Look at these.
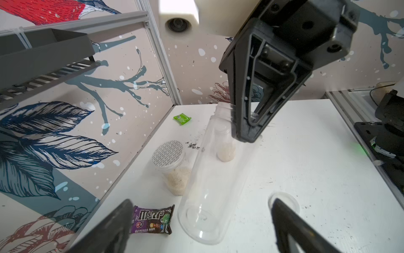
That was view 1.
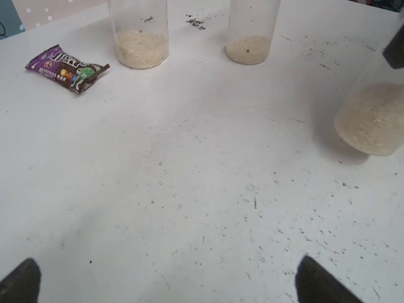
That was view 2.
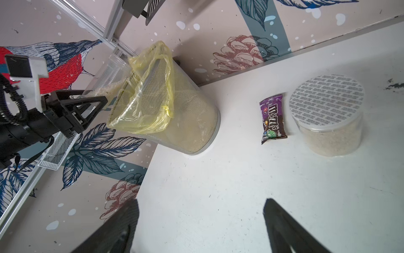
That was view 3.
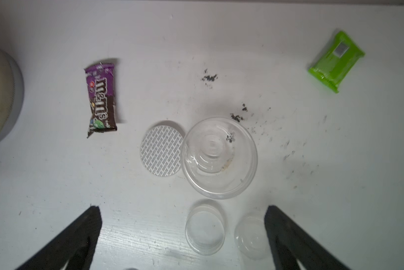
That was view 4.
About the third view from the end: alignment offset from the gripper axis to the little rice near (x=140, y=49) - Left: 34 mm; up: 7 mm
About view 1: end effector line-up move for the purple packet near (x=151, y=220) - Left: 118 mm; down: 260 mm
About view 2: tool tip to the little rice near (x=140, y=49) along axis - 310 mm
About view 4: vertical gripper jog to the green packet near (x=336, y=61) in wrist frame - Up: 45 mm
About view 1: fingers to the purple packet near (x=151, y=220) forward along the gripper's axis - 145 mm
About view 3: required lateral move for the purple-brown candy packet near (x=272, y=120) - Right
